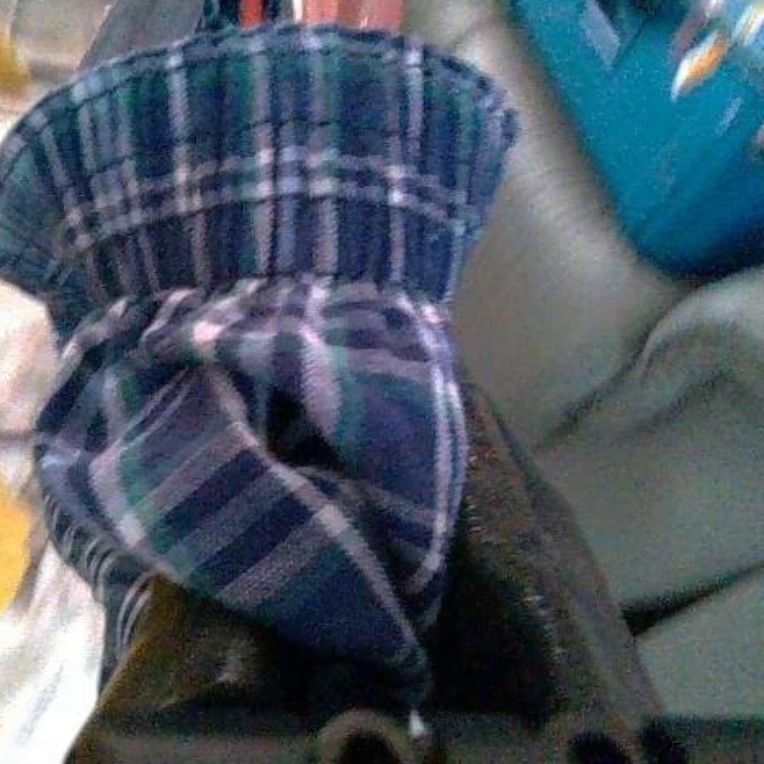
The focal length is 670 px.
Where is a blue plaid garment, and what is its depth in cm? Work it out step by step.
Position in the image: (238, 215)
Edges: (179, 583), (261, 28)
Apparent size = √((261 − 179)² + (583 − 28)²) = 561 px
True size ≈ 5.4 cm
Depth = focal length × true size ÷ apparent size = 670 × 5.4 ÷ 561 = 6.4 cm
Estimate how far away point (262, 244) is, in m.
0.069
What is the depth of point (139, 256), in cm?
7.3
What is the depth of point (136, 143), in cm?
7.0
